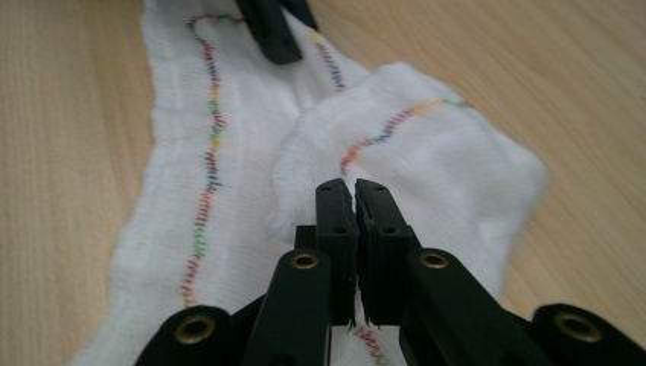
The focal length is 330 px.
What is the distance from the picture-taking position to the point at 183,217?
14.6 cm

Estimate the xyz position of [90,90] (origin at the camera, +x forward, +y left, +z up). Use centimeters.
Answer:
(17.1, 12.1, 4.9)

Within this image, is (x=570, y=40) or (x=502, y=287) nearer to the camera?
(x=502, y=287)

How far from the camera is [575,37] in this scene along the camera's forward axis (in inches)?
10.23

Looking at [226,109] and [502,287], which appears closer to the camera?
[502,287]

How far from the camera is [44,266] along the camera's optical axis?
129 millimetres

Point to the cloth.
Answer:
(425, 160)

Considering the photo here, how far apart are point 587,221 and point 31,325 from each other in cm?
25.7

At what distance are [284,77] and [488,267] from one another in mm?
144

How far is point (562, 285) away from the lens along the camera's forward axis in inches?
6.17

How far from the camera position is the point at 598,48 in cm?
25.6

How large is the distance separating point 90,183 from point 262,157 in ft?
0.255

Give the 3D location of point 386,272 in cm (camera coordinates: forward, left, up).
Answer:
(7.7, -1.5, -2.1)

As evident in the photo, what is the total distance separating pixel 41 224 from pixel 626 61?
1.266 feet

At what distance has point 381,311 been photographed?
7.9cm

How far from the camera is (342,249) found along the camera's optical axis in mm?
76

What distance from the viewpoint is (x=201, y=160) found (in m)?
0.161

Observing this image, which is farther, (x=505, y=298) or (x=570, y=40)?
(x=570, y=40)
